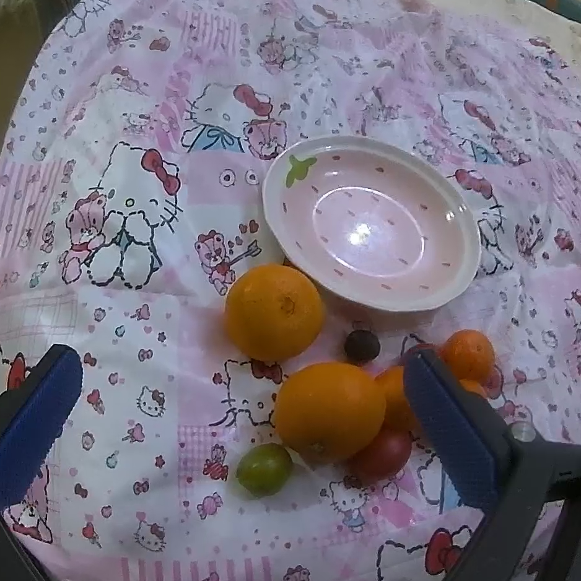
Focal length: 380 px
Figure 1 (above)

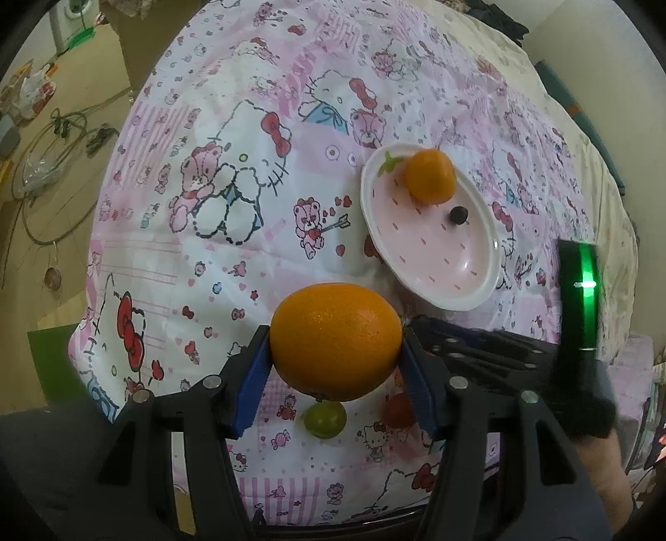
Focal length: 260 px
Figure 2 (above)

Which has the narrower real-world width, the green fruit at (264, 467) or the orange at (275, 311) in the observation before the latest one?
green fruit
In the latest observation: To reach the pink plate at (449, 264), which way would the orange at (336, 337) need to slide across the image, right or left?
right
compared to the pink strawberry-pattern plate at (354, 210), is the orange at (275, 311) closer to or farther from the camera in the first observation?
closer
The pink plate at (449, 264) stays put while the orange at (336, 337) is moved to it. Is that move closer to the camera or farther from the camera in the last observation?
farther
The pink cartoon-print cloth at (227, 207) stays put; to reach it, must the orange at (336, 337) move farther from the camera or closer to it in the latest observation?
farther
